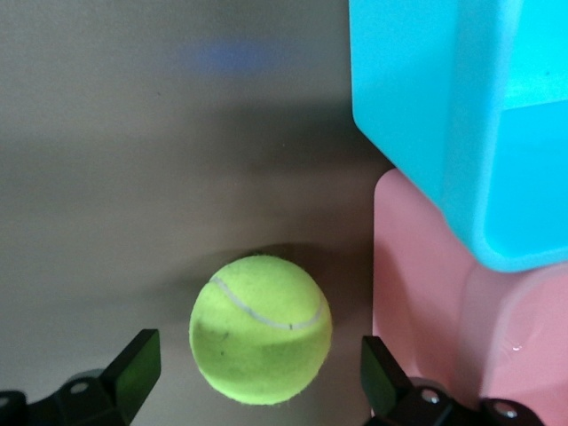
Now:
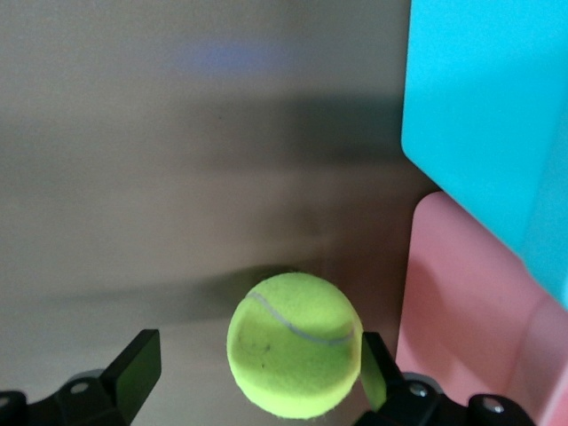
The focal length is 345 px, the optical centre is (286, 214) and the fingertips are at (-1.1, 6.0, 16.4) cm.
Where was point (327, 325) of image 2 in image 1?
[289, 309]
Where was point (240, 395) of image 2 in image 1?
[205, 384]
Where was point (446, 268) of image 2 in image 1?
[402, 247]
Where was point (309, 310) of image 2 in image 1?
[270, 294]
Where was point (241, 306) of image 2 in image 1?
[202, 292]
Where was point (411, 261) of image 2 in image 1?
[375, 244]
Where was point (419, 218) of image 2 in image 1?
[378, 198]
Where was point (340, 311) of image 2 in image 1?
[304, 293]
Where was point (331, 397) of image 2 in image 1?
[295, 382]
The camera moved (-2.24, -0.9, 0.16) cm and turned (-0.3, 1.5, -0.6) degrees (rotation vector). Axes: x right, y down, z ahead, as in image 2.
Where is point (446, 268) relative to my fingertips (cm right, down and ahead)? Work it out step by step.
Match in image 1: (402, 247)
Lens distortion: small
Corrected for the turn = (402, 247) rotated by (0.3, -1.5, 0.6) degrees = (392, 246)
Disparity in x = 392 − 446 = -54 px
Pixels from centre = 392 − 286 = 106 px
Depth = (focal length × move right − pixels from centre × move ahead) ÷ disparity = (345 × (-2.24) − 106 × 0.16) ÷ (-54) = (-772.8 − 16.96) ÷ (-54) = -789.76 ÷ (-54) = 14.6 cm
Right of the camera = (x − centre x) × depth ÷ focal length = (446 − 286) × 14.6 ÷ 345 = 6.8 cm
Down from the camera = (y − centre y) × depth ÷ focal length = (268 − 214) × 14.6 ÷ 345 = 2.3 cm
Offset = (right, down, depth) − fingertips = (6.8, 2.3, 14.6) − (-1.1, 6.0, 16.4) = (7.9, -3.7, -1.8) cm
Would closing now pinch that exact spot? no
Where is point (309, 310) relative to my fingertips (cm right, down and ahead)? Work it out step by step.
Match in image 1: (270, 294)
Lens distortion: small
Corrected for the turn = (270, 294) rotated by (0.3, -1.5, 0.6) degrees = (260, 292)
Disparity in x = 260 − 309 = -49 px
Pixels from centre = 260 − 286 = -26 px
Depth = (focal length × move right − pixels from centre × move ahead) ÷ disparity = (345 × (-2.24) − (-26) × 0.16) ÷ (-49) = (-772.8 − (-4.16)) ÷ (-49) = -768.64 ÷ (-49) = 15.7 cm
Right of the camera = (x − centre x) × depth ÷ focal length = (309 − 286) × 15.7 ÷ 345 = 1.0 cm
Down from the camera = (y − centre y) × depth ÷ focal length = (310 − 214) × 15.7 ÷ 345 = 4.4 cm
Offset = (right, down, depth) − fingertips = (1.0, 4.4, 15.7) − (-1.1, 6.0, 16.4) = (2.1, -1.6, -0.7) cm
Would closing now pinch that exact spot? maybe
